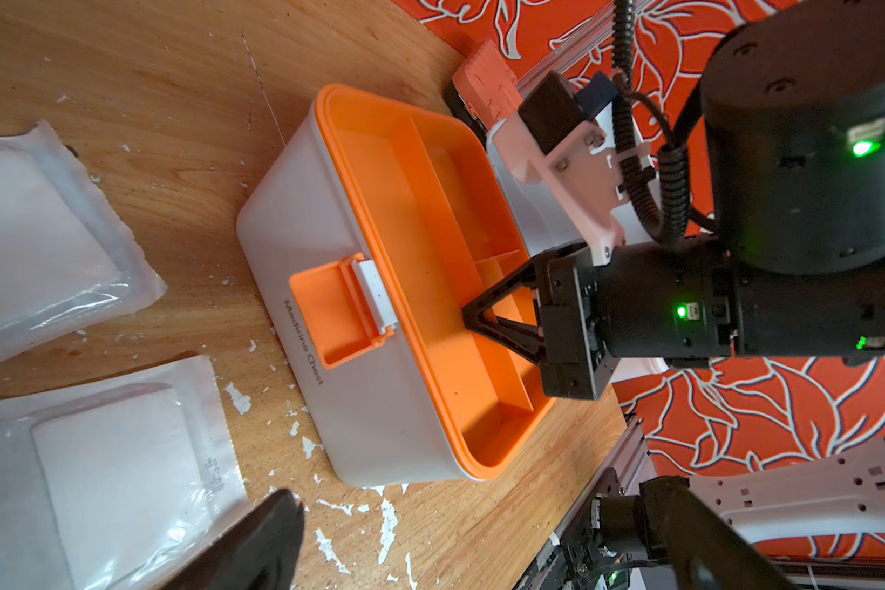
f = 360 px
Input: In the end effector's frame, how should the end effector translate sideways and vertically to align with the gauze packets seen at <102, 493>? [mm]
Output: Go 180 mm to the left and 64 mm down.
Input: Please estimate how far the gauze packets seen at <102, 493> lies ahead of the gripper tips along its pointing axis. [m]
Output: Approx. 0.052 m.
